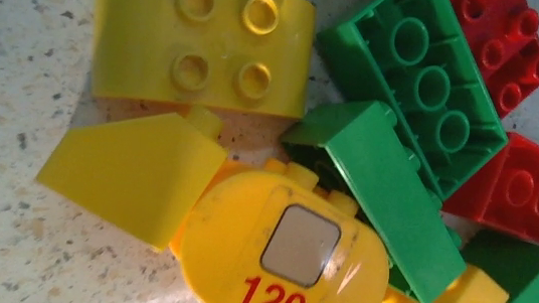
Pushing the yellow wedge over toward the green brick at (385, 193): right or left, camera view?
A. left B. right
B. right
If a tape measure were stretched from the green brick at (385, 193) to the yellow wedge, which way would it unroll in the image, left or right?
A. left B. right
A. left
